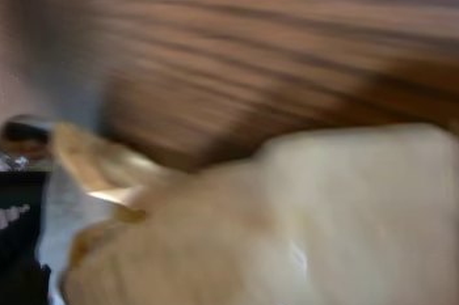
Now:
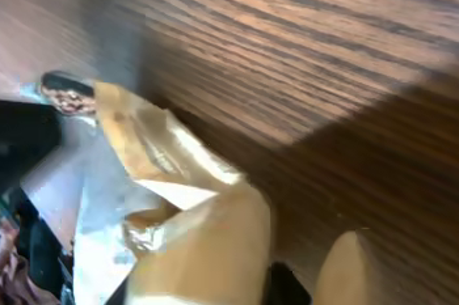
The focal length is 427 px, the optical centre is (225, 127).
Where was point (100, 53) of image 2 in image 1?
[48, 97]
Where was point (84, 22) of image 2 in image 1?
[31, 72]
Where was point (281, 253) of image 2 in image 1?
hidden
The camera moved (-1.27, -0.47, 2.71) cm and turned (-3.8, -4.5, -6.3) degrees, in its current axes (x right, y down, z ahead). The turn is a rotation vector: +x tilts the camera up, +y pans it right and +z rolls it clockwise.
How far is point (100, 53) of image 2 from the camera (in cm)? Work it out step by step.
Match in image 1: (48, 97)
Lens distortion: small
With the camera's turn undone = (48, 97) rotated by (3.8, 4.5, 6.3) degrees = (91, 53)
Shift in x = 91 - 100 = -9 px, too small to triangulate
Depth ≈ 18.3 cm
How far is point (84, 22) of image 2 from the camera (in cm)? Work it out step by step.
Match in image 1: (31, 72)
Lens distortion: small
With the camera's turn undone = (31, 72) rotated by (3.8, 4.5, 6.3) degrees = (77, 26)
Shift in x = 77 - 84 = -7 px, too small to triangulate
Depth ≈ 18.3 cm
